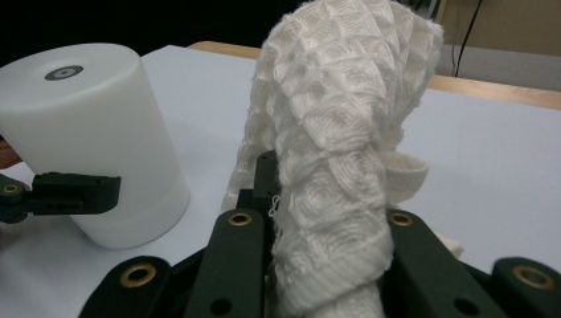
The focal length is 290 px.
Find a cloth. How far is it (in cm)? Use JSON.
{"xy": [338, 133], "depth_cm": 6.4}
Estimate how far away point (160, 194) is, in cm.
20.5
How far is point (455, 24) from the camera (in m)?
1.30
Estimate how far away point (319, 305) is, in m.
0.06
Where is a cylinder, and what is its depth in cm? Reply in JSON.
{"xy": [86, 133], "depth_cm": 15.2}
